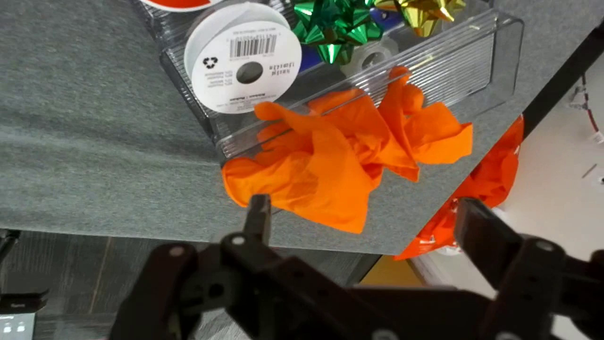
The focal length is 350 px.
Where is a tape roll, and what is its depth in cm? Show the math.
Position in the image: (244, 72)
Edge pixels: (191, 75), (300, 59)
Size in the image = √((300 − 191)² + (75 − 59)²) = 110 px
Real size ≈ 7.6 cm
Depth = focal length × real size ÷ size in the image = 350 × 7.6 ÷ 110 = 24.2 cm
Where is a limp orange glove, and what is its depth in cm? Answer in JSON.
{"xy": [330, 148], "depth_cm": 22.8}
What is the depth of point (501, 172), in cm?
136.4
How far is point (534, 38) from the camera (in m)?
0.404
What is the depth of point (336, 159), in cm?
22.7
